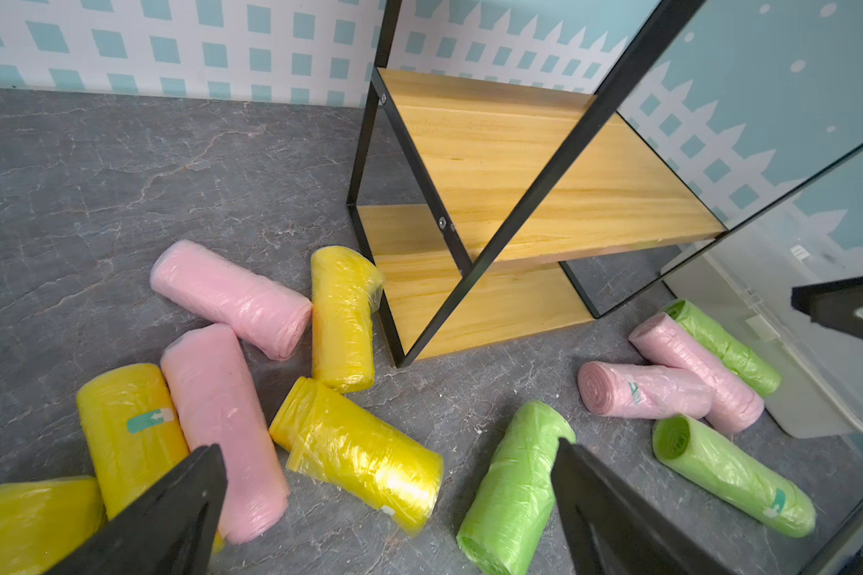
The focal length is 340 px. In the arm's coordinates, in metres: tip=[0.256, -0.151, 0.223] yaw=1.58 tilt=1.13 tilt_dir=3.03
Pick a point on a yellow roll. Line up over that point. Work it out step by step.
Yellow roll: at (355, 455)
Spot straight below the gripper: (313, 518)
Error right in the image ≈ 0.022 m
Error up in the image ≈ 0.035 m
Image right, in the arm's axes = (cos(yaw), sin(yaw)) = (cos(1.58), sin(1.58)) = (-0.009, 1.000)
Image up, in the arm's axes = (-sin(yaw), cos(yaw)) = (-1.000, -0.009)
Move = error right × image right + error up × image up = 0.022 × (-0.009, 1.000) + 0.035 × (-1.000, -0.009) = (-0.035, 0.022) m
Target = tip + move = (0.256, -0.151) + (-0.035, 0.022) = (0.221, -0.129) m
Length of the move = √((-0.035)² + 0.022²) = 0.041 m
Lined up already (within 0.02 m)? 0.041 ≥ 0.02, so no
